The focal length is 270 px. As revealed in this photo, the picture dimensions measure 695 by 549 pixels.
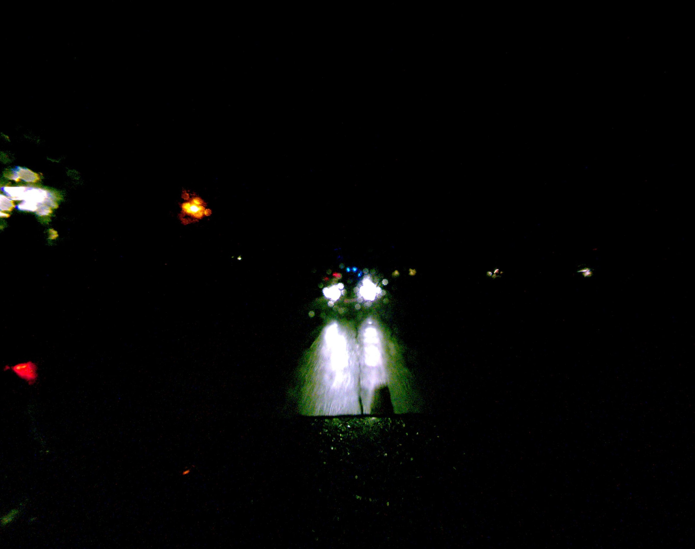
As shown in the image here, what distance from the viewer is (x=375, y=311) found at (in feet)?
38.9

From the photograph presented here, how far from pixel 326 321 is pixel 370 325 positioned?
1.88 meters

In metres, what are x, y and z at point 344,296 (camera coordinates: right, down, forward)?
(-0.09, 0.95, 11.20)

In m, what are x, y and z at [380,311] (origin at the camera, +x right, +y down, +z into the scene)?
(1.42, 1.65, 11.57)

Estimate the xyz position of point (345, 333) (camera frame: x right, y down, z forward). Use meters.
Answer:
(-0.06, 1.73, 7.81)

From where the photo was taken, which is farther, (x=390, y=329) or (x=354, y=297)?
(x=354, y=297)

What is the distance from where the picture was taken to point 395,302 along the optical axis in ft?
50.7

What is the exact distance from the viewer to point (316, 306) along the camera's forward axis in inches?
592

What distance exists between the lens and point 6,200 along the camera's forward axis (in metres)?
32.7

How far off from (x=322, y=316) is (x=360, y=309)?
7.61 ft

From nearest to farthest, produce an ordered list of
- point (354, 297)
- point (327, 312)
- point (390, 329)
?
point (390, 329)
point (354, 297)
point (327, 312)

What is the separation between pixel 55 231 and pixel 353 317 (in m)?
43.4

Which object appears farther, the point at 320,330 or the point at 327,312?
the point at 327,312

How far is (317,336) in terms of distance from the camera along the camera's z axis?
7.61 m

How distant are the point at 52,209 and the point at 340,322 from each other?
47.2m

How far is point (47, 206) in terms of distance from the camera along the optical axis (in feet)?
119

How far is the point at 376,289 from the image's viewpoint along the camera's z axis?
29790 millimetres

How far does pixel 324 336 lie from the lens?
7.67m

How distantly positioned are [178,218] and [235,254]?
38.8m

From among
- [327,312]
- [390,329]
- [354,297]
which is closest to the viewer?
[390,329]

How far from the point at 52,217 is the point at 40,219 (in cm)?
214

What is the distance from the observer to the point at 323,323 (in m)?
9.60
